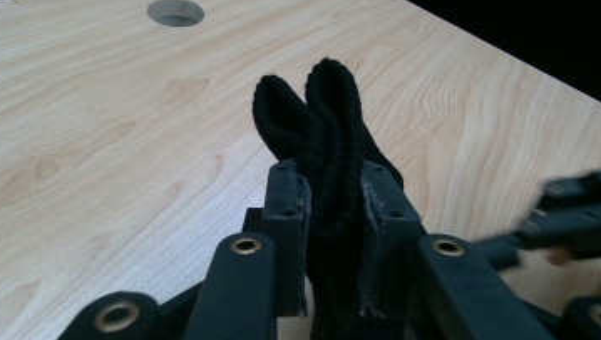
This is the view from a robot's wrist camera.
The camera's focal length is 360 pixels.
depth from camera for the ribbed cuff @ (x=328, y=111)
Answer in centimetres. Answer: Roughly 12.6 cm
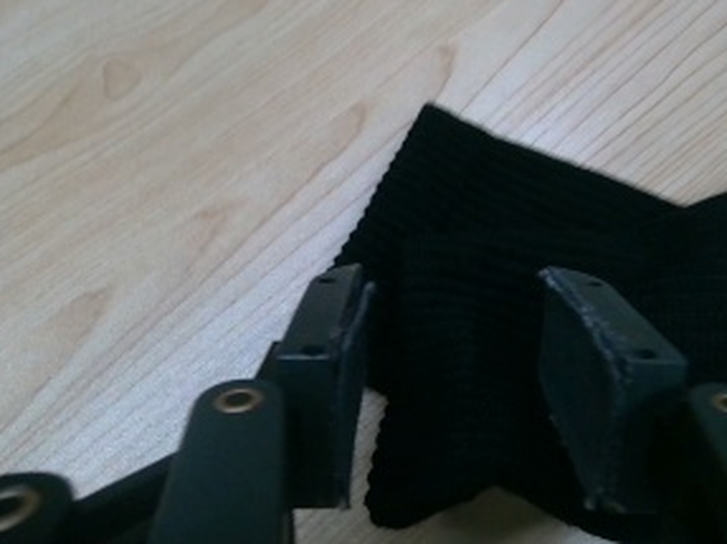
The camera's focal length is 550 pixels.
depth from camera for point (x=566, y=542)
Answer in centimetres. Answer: Roughly 10.9 cm
